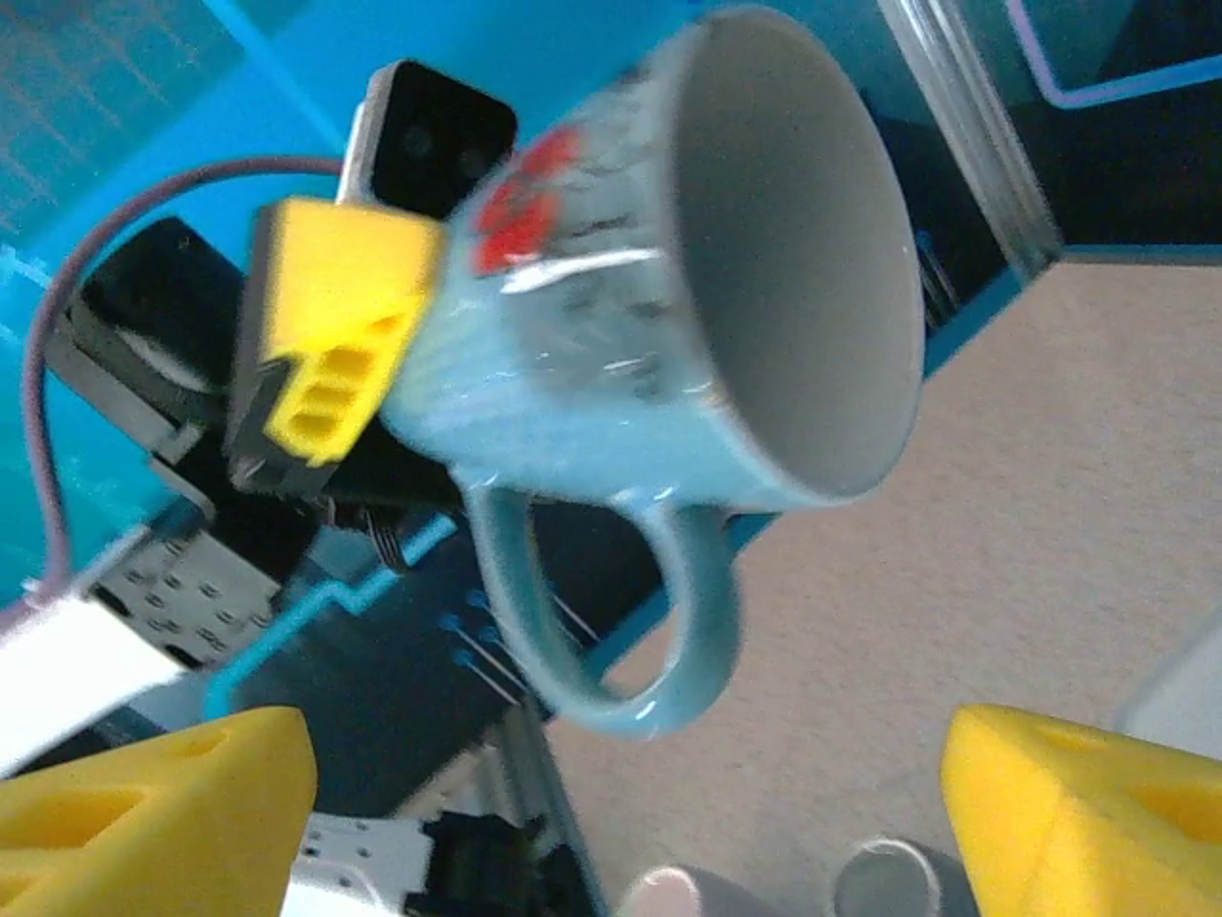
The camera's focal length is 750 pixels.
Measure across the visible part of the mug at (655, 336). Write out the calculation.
Physical span: about 7.4 cm
Edges: (517, 155), (787, 509)
Span in pixels = sqrt((787 - 517)^2 + (509 - 155)^2) = 445 px
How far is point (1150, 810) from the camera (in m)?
0.064
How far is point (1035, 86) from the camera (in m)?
0.689
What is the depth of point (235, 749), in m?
0.077
